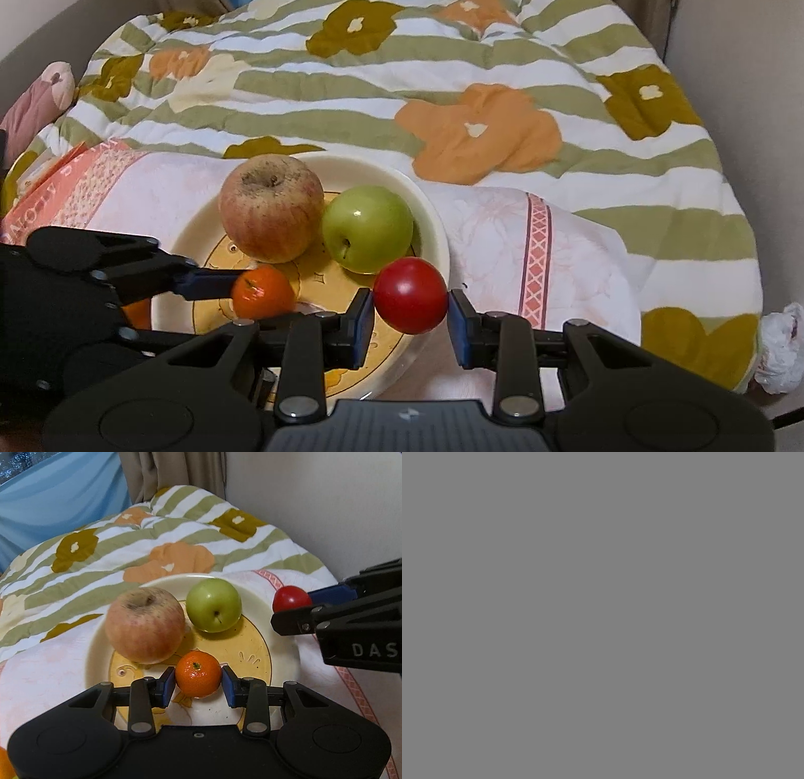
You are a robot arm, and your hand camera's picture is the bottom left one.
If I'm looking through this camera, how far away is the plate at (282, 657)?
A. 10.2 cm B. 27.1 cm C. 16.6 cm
C.

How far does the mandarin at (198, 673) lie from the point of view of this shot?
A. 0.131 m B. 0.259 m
A.

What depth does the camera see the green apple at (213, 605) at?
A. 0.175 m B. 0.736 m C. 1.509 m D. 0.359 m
A.

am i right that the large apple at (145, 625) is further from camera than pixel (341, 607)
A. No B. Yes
B.

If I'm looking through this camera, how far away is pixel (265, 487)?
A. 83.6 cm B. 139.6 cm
A.

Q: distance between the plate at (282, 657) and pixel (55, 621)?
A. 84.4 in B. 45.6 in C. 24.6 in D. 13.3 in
C.

